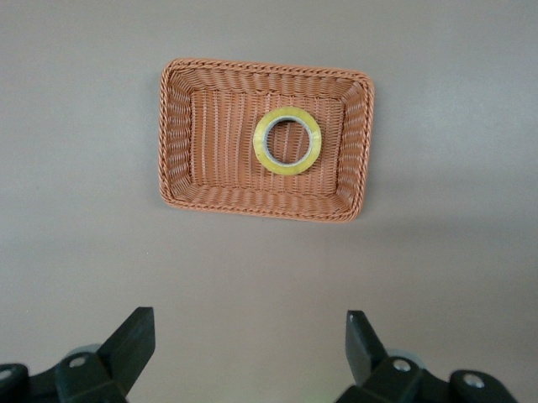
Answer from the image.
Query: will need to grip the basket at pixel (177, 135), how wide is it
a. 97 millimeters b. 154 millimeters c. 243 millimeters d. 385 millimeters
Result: c
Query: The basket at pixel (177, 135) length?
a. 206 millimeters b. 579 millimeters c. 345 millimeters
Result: c
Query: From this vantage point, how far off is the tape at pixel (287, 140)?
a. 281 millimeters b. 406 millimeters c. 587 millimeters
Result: c
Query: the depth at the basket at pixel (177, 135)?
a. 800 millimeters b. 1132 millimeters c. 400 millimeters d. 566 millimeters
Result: d
